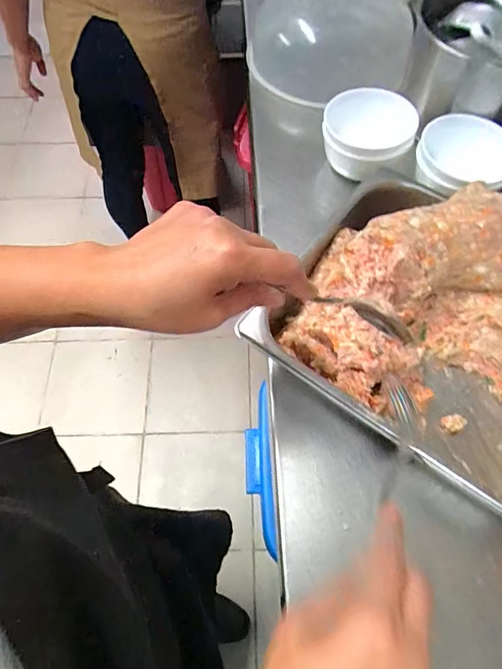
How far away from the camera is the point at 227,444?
1.288 m

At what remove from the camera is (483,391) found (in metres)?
0.431

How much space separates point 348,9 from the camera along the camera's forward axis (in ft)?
1.934

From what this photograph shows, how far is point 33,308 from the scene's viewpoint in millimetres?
268

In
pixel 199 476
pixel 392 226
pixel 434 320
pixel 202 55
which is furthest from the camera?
pixel 199 476

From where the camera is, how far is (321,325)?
43.1 cm

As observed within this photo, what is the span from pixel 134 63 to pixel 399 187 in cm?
64.6

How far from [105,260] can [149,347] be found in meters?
1.169

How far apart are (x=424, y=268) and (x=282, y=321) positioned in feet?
0.465

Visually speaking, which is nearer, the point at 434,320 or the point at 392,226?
the point at 392,226

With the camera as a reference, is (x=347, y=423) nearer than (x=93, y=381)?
Yes

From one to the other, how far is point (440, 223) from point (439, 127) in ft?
0.597

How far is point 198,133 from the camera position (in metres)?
1.012

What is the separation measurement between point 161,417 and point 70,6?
0.990 meters

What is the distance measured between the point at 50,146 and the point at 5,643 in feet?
6.874

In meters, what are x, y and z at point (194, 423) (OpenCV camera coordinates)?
(-0.164, 0.262, 1.317)

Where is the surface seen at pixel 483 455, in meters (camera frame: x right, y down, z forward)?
(0.209, 0.109, 0.404)

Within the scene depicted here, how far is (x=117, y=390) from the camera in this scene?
4.476 ft

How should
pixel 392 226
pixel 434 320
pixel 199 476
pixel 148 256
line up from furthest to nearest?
pixel 199 476 > pixel 434 320 > pixel 392 226 > pixel 148 256

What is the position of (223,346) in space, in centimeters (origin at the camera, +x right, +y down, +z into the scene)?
(-8.4, 3.7, 138.6)

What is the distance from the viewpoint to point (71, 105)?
99.9cm

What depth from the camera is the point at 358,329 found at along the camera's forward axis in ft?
1.381

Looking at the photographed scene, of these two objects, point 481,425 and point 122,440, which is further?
point 122,440
